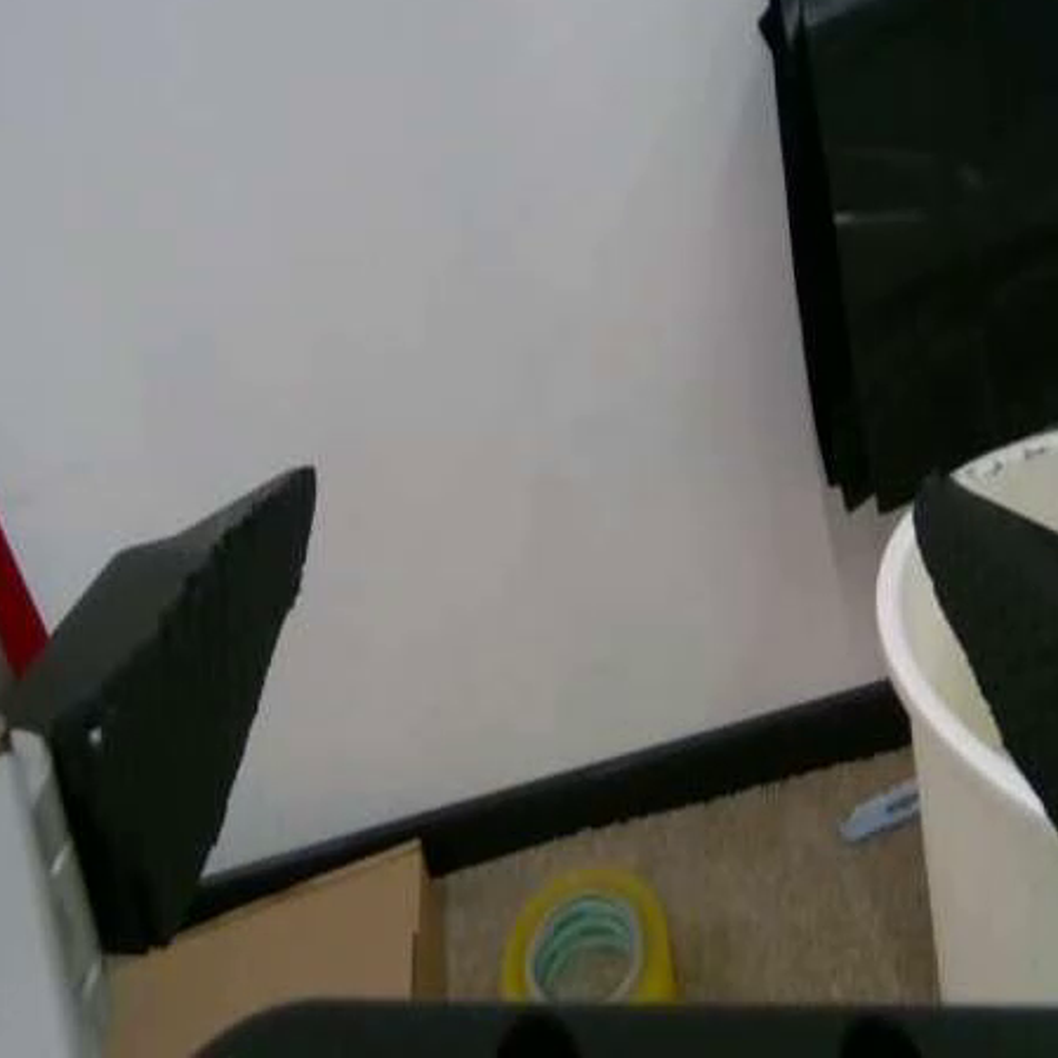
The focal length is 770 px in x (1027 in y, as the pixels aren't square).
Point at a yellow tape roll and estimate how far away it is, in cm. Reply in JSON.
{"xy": [592, 906], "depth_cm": 58.2}
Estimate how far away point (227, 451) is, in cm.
57.2
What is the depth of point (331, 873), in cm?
64.5
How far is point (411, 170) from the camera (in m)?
0.515
